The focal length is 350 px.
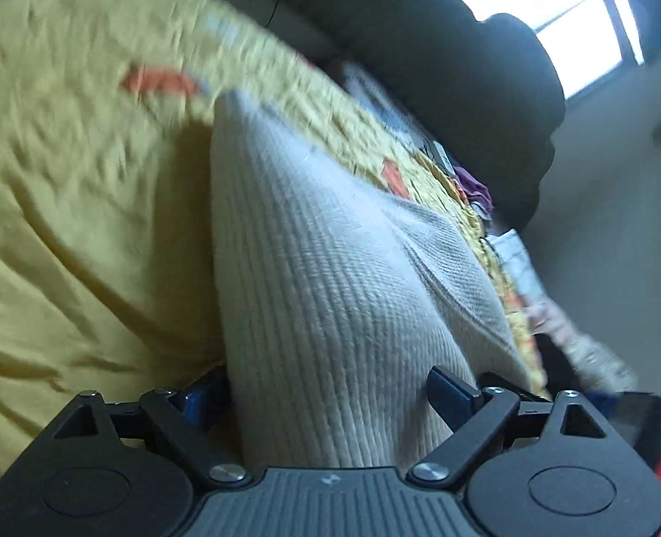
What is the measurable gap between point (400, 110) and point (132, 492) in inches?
56.15

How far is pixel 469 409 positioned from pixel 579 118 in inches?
88.49

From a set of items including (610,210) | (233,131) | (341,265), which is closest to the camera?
(341,265)

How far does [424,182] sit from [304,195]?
0.596 metres

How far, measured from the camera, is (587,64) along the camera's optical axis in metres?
1.282

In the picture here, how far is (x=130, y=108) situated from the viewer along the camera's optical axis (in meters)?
0.190

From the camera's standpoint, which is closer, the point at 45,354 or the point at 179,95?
the point at 45,354

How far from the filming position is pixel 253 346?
12.0 centimetres

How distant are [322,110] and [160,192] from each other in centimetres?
35.8

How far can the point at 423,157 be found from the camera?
80.5 cm

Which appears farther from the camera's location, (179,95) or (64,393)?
(179,95)

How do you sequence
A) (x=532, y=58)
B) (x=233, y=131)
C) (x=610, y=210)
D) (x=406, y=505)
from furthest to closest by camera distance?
(x=610, y=210)
(x=532, y=58)
(x=233, y=131)
(x=406, y=505)

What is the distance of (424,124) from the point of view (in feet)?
5.046

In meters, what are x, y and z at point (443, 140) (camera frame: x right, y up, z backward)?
(0.571, 0.655, -1.627)

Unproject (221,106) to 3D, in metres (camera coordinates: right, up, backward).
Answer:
(-0.077, 0.117, -0.222)

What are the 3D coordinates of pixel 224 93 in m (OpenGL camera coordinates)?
(-0.080, 0.133, -0.231)

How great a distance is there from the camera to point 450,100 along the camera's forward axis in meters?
1.441

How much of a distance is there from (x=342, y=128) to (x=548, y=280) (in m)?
2.081

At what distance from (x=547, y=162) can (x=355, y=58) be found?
134.1cm

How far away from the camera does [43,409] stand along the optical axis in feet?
0.267

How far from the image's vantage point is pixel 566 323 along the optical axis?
1.001 metres

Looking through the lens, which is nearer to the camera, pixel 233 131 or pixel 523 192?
pixel 233 131

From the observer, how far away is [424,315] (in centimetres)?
14.8
